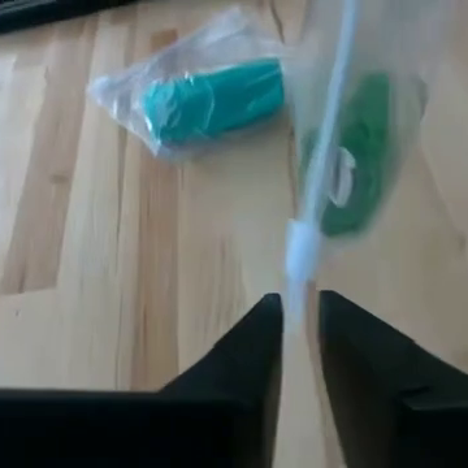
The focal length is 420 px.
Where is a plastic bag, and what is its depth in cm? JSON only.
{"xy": [199, 91], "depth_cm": 29.7}
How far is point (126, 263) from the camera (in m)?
0.289
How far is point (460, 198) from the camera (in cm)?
27.1
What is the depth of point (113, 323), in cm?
26.9
